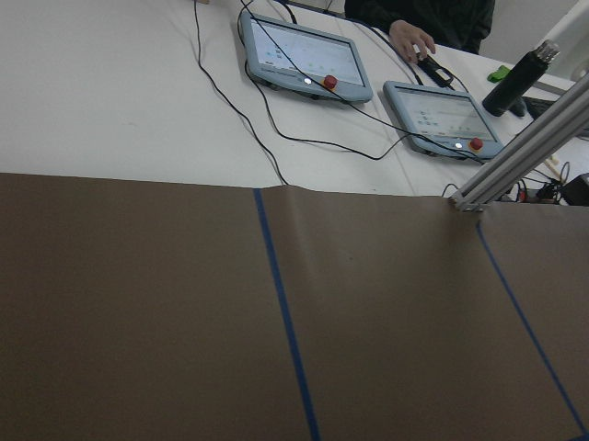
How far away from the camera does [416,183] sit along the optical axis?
922 mm

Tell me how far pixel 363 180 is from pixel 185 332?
518 mm

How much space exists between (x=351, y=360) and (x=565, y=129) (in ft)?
1.43

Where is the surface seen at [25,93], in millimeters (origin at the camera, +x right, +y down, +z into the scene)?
(-421, -203, 665)

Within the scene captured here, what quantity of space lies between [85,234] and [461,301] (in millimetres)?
518

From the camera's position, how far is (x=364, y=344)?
0.53 metres

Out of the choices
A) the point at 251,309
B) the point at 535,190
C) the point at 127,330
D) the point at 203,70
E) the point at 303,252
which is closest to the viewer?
the point at 127,330

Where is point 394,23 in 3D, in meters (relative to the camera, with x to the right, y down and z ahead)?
(0.289, -0.583, 1.245)

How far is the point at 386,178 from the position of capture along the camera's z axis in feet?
2.94

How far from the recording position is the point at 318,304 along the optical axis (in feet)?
1.77

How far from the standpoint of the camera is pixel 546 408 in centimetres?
58.6

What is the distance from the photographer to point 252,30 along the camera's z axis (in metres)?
0.94

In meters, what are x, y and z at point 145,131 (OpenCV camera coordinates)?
(-0.249, -0.153, 0.716)

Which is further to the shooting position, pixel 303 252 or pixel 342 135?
pixel 342 135

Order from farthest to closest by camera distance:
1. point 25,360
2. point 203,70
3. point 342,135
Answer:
point 342,135
point 203,70
point 25,360

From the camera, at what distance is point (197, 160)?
726 millimetres

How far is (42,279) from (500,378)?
58.0 centimetres

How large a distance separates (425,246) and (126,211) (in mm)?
439

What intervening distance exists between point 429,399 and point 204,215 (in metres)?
0.36

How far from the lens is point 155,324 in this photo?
0.45 meters

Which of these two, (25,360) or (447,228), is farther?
(447,228)

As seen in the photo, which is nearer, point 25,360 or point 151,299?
point 25,360

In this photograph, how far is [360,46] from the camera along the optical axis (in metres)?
1.16
